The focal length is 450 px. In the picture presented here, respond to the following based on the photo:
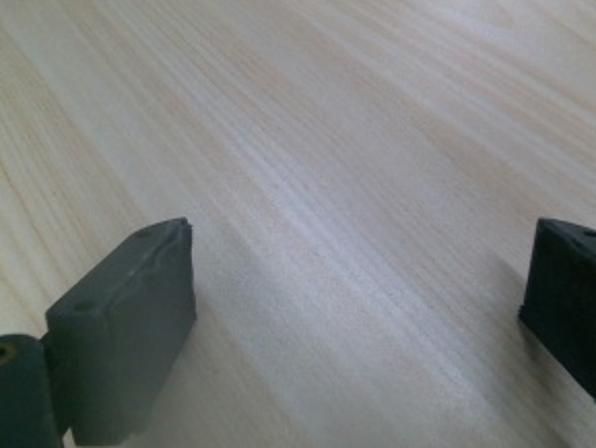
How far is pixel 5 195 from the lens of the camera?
0.122 m

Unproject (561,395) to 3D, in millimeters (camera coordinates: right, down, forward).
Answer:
(56, 36, 92)

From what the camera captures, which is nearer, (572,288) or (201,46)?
(572,288)

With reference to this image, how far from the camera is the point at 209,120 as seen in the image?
0.432 ft

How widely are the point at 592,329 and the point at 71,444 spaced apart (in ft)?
0.300

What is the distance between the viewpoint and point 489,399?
0.092m

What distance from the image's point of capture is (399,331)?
0.327 feet

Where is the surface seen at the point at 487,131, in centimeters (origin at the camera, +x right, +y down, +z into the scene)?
(5.4, -2.7, 12.5)

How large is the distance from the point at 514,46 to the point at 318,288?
105 mm

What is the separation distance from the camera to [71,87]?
0.140 metres

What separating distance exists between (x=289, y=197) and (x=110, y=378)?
66 mm

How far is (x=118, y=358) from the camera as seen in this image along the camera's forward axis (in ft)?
0.208

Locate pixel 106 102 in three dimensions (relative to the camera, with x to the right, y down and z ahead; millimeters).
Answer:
(-57, -37, 137)

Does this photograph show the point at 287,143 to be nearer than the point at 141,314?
No

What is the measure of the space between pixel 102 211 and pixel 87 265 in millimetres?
15

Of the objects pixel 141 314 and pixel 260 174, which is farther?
pixel 260 174

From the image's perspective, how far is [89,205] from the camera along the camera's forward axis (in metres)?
0.120

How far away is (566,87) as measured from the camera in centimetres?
13.2

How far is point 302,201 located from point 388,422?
0.056 metres

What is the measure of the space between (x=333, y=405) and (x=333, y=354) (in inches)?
0.42

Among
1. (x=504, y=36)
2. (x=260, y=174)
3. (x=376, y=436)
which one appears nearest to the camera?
(x=376, y=436)

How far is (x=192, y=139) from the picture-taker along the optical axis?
129 millimetres

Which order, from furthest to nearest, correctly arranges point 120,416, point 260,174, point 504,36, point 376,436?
point 504,36, point 260,174, point 376,436, point 120,416
